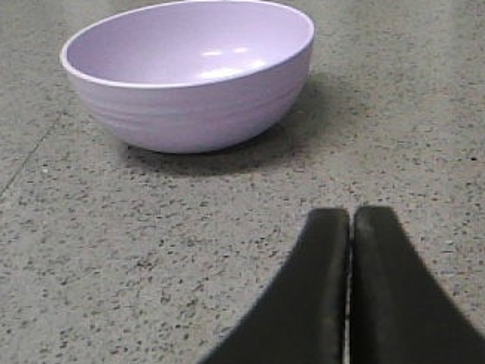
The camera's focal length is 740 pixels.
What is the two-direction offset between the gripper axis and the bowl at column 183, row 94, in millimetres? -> Move 76 millimetres left and 59 millimetres down.
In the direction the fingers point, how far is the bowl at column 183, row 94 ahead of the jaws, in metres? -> Around 0.215 metres forward.
